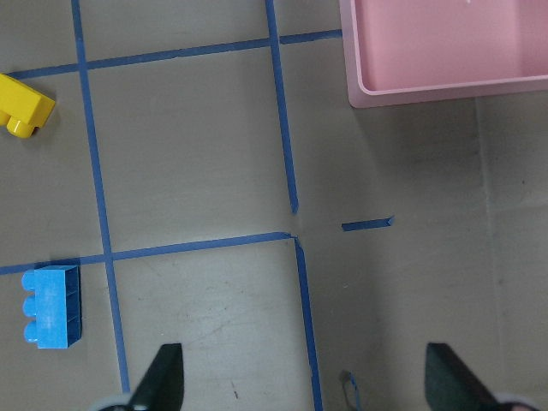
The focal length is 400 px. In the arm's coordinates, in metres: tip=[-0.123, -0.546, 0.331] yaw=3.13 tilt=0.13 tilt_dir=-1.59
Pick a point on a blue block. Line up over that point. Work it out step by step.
Blue block: pixel (52, 305)
Going straight down, the gripper lands at: (288, 257)
Error right in the image ≈ -0.282 m
Error up in the image ≈ -0.048 m
Image right, in the arm's axes = (cos(yaw), sin(yaw)) = (cos(3.13), sin(3.13)) = (-1.000, 0.012)
Image up, in the arm's axes = (-sin(yaw), cos(yaw)) = (-0.012, -1.000)
Move = error right × image right + error up × image up = -0.282 × (-1.000, 0.012) + (-0.048) × (-0.012, -1.000) = (0.283, 0.045) m
Target = tip + move = (-0.123, -0.546) + (0.283, 0.045) = (0.160, -0.501) m
Length of the move = √(0.283² + 0.045²) = 0.287 m
Lined up already (within 0.02 m)? 0.287 ≥ 0.02, so no
